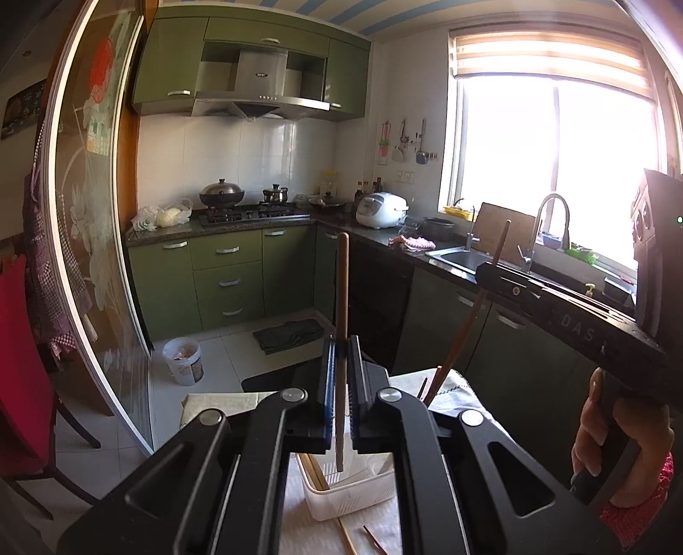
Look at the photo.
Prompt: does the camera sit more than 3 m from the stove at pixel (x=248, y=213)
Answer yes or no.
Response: no

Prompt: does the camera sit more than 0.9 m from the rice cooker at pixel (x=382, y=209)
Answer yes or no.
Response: yes

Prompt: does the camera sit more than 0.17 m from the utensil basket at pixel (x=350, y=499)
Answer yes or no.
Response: yes

